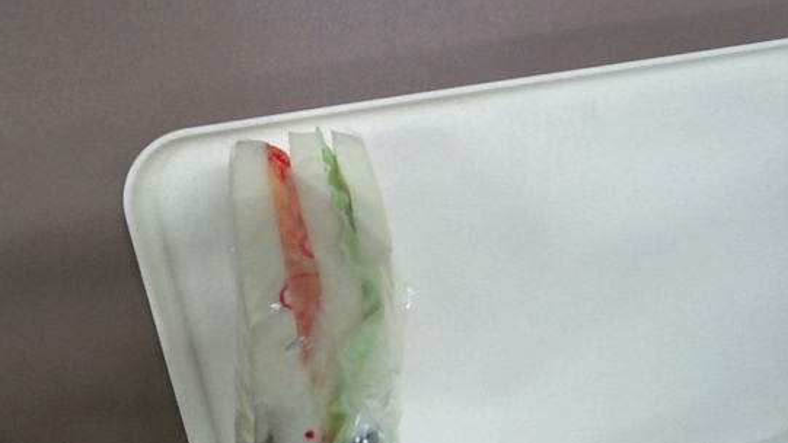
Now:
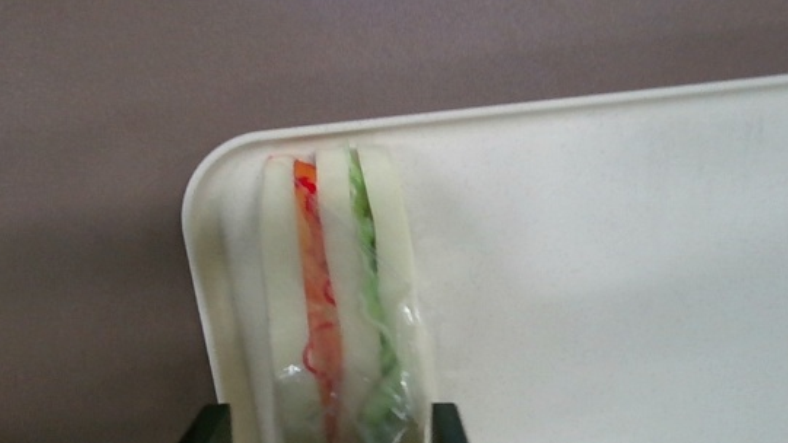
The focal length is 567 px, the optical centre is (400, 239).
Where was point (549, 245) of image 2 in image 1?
[435, 211]
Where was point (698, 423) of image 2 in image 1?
[569, 350]
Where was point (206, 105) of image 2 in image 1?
[137, 109]
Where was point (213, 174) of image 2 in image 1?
[147, 169]
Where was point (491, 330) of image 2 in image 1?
[393, 284]
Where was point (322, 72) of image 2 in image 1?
[236, 77]
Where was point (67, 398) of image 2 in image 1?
[28, 371]
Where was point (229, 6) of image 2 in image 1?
[152, 25]
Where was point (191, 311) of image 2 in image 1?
[136, 286]
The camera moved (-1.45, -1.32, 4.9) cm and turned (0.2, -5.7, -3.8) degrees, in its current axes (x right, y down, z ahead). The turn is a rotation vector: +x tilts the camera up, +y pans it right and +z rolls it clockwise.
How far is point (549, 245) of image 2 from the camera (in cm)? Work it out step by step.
Same point in image 1: (435, 211)
Lens distortion: small
Corrected for the turn = (435, 211) rotated by (-0.2, 5.7, 3.8) degrees = (494, 217)
Disparity in x = 494 - 549 = -55 px
Pixels from centre = 494 - 400 = 94 px
Depth = (focal length * move right - pixels from centre * move ahead) / disparity = (567 * (-1.45) - 94 * 4.9) / (-55) = (-822.15 - 460.6) / (-55) = -1282.75 / (-55) = 23.3 cm
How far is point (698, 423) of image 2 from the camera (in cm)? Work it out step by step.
Same point in image 1: (569, 350)
Lens distortion: small
Corrected for the turn = (569, 350) rotated by (-0.2, 5.7, 3.8) degrees = (624, 369)
Disparity in x = 624 - 698 = -74 px
Pixels from centre = 624 - 400 = 224 px
Depth = (focal length * move right - pixels from centre * move ahead) / disparity = (567 * (-1.45) - 224 * 4.9) / (-74) = (-822.15 - 1097.6) / (-74) = -1919.75 / (-74) = 25.9 cm
